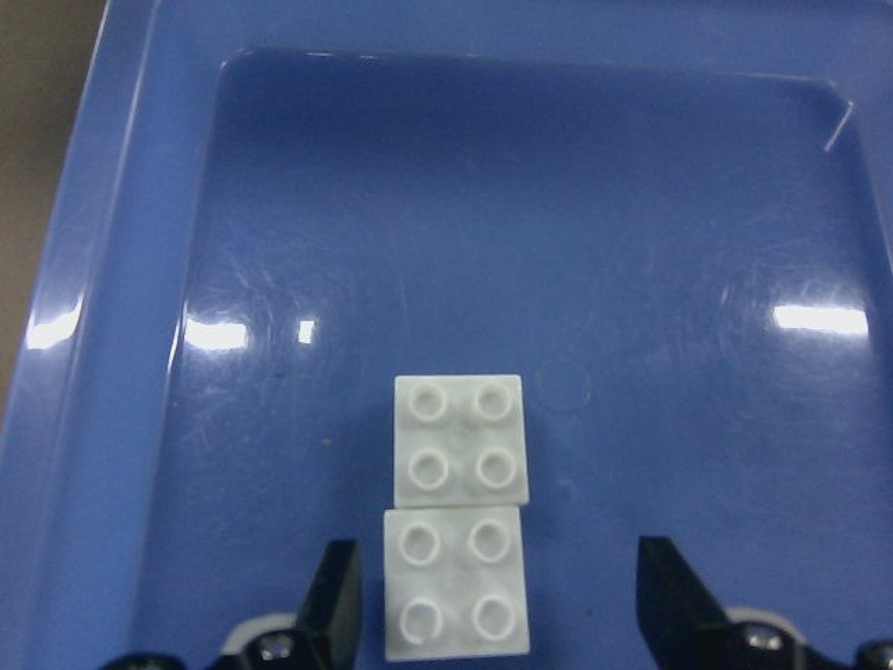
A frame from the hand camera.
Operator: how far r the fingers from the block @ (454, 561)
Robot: 2.0 cm.
